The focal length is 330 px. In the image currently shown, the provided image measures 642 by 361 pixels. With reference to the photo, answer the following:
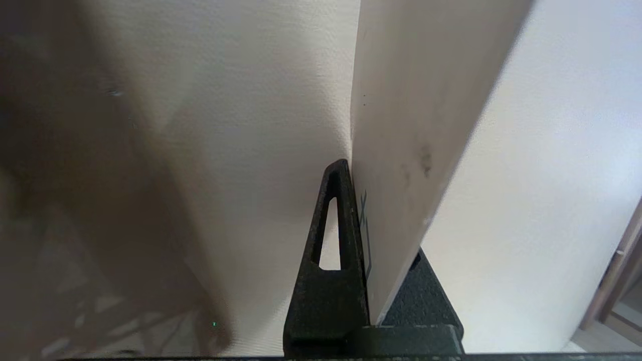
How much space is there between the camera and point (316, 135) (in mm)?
167

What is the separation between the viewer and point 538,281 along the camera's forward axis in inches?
18.42

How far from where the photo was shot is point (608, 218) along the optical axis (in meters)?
0.57

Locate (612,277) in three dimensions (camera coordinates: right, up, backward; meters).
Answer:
(0.702, -0.225, -0.777)

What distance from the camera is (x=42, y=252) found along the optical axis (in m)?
0.12

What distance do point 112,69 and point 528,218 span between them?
1.312 feet

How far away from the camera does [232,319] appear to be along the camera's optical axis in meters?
0.18

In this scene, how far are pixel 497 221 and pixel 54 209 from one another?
33.7cm

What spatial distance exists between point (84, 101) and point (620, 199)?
768 millimetres

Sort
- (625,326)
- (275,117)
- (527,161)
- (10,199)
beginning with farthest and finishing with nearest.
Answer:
(625,326) > (527,161) > (275,117) > (10,199)

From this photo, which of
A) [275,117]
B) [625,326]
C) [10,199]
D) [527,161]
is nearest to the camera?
[10,199]

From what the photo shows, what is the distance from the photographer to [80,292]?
13.3cm

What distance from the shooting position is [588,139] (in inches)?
14.86

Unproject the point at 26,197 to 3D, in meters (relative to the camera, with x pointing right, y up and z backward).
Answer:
(-0.105, -0.005, -0.113)

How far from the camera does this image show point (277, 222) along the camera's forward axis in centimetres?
17.6

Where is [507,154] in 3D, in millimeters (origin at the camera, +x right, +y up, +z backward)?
(161, 27, -281)

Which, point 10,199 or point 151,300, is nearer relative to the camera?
point 10,199

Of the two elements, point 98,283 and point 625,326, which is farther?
point 625,326

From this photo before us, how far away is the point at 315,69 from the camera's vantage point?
15.3 centimetres

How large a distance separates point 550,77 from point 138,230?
0.33m

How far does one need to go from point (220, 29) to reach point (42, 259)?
0.11 metres

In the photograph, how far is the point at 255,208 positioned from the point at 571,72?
0.31 m
